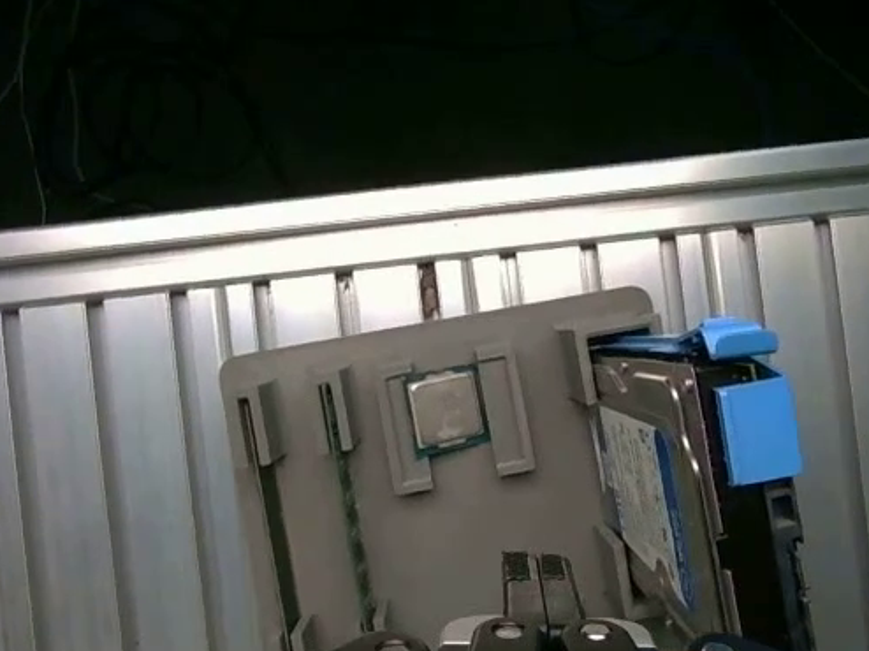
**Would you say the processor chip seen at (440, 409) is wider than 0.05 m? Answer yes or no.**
No.

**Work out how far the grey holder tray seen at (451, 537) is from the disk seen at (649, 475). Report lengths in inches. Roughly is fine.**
About 5 in apart.

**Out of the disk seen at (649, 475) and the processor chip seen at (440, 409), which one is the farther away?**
That would be the processor chip.

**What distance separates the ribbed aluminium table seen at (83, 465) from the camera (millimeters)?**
The ribbed aluminium table seen at (83, 465) sits about 328 mm away.

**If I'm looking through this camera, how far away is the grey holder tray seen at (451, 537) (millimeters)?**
Somewhere near 327 mm.

